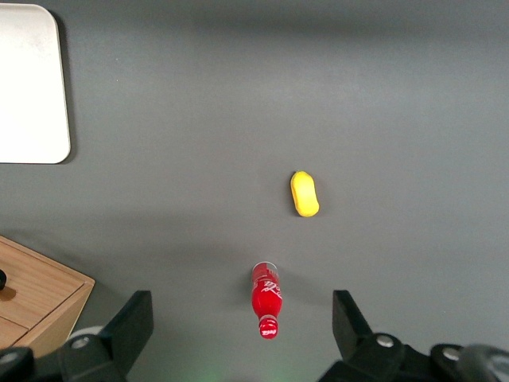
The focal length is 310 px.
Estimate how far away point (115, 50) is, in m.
0.540
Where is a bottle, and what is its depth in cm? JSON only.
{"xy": [266, 296], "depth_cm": 50.4}
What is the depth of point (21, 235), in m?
0.601
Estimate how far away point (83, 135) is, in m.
0.567
